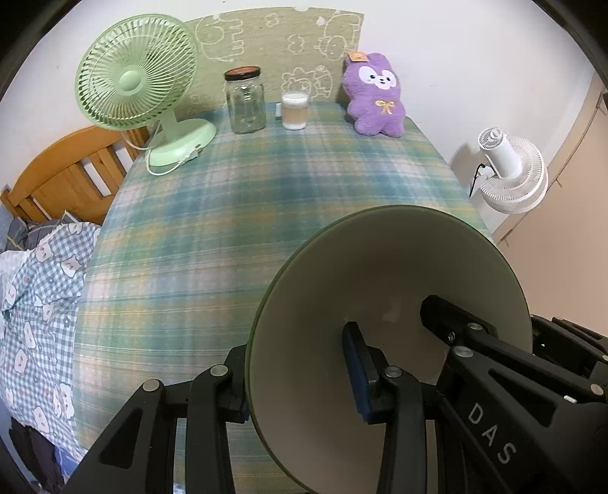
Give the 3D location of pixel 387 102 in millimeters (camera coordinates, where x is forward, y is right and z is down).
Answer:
(385, 171, -344)

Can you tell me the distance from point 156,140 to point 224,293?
42.4cm

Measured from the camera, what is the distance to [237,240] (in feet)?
0.977

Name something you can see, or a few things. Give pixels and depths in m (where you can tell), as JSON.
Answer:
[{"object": "white fan", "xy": [509, 171]}, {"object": "purple plush toy", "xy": [374, 95], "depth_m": 0.379}, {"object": "small cup", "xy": [295, 110], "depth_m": 0.395}, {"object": "green fan", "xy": [137, 80]}, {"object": "counter", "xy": [236, 213], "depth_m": 0.320}, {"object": "glass jar", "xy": [245, 101]}]

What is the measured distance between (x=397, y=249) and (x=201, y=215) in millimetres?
297

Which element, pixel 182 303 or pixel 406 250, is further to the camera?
pixel 182 303

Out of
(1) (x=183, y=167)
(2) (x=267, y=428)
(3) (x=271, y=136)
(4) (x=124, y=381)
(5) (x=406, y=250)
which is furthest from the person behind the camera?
(3) (x=271, y=136)

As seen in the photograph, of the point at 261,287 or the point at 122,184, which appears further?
the point at 122,184

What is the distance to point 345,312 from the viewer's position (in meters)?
0.119

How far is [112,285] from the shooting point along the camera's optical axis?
0.837 feet

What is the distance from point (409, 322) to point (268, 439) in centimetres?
9.8

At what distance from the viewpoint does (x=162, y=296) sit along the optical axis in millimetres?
254

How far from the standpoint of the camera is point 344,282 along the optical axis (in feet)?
0.361

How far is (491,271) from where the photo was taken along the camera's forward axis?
0.088m

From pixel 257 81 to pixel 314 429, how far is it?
1.645ft

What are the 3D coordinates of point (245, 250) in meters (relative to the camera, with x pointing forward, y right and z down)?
(0.291, -0.078, -0.019)

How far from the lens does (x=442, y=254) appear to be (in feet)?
0.335

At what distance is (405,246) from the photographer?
105 millimetres
